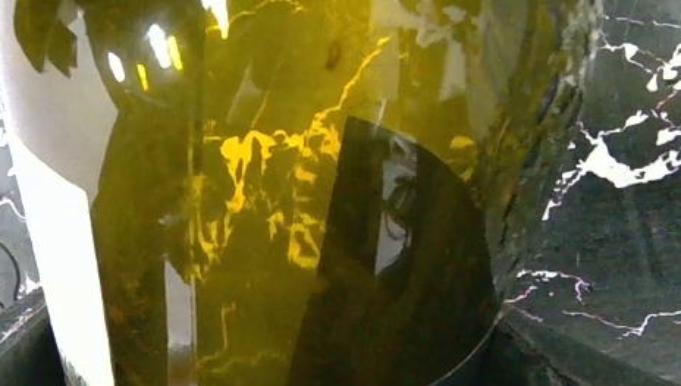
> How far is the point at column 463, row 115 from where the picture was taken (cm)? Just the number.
6.7
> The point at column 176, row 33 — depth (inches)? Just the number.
2.4
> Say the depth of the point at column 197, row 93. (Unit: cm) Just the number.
6.2
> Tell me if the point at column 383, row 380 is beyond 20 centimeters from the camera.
no
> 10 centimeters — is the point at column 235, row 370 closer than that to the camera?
yes
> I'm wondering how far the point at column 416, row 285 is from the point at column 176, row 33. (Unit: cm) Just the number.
3.8
